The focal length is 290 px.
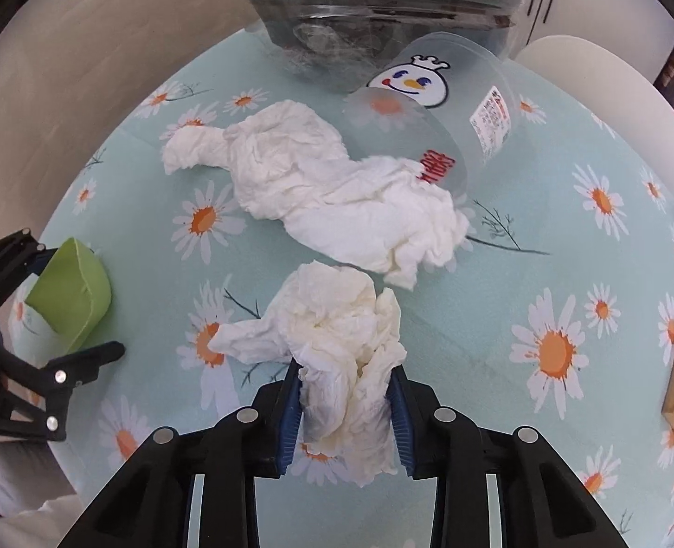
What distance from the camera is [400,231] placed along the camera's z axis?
0.362 ft

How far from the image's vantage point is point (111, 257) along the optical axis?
163mm

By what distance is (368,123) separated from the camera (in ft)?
0.56

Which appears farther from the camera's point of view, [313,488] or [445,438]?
[313,488]

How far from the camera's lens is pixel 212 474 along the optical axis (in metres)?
0.05

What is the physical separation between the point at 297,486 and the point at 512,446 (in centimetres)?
10.3

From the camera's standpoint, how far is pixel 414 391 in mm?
89

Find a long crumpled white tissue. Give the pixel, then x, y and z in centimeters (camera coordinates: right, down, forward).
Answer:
(337,196), at (0.0, -3.3, 11.8)

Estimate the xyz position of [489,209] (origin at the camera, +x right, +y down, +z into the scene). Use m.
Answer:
(0.088, -0.039, 0.146)

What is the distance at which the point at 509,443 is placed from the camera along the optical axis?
6.2 centimetres

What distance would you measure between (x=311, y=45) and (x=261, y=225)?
0.410ft

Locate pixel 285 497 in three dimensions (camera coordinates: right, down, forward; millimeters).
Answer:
(-26, 110, 108)

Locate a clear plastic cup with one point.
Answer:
(439,112)

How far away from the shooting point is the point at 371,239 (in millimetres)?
111

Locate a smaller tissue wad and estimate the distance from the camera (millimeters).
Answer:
(337,325), 110 millimeters

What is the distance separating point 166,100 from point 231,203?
0.631ft

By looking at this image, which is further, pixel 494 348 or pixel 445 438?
pixel 494 348

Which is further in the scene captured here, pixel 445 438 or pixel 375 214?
pixel 375 214

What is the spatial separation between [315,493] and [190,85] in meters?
0.36

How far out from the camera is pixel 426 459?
6.1cm
